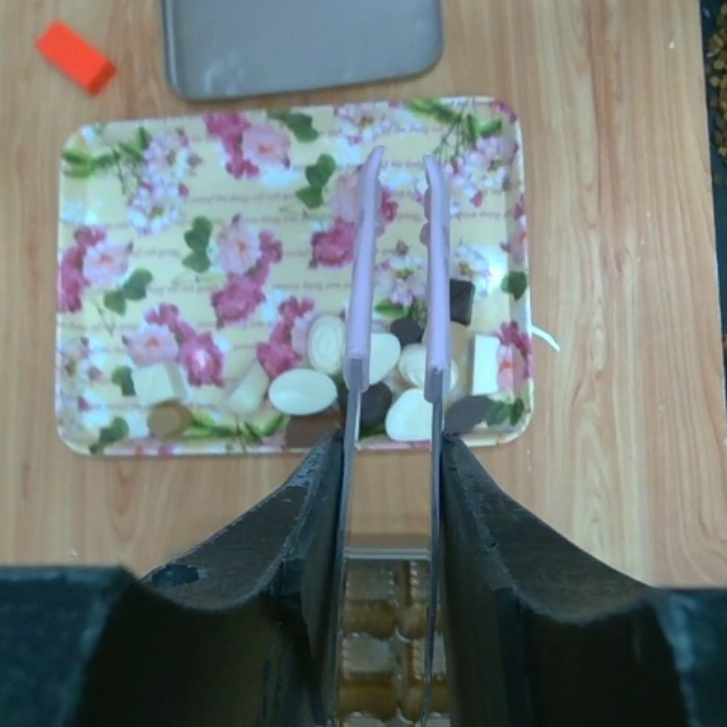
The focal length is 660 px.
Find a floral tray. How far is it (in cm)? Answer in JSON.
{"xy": [205, 241], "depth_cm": 42.1}
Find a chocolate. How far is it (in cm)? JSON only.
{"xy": [468, 409], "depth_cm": 38.5}
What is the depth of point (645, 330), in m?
0.398
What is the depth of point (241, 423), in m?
0.411
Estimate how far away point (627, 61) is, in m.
0.412
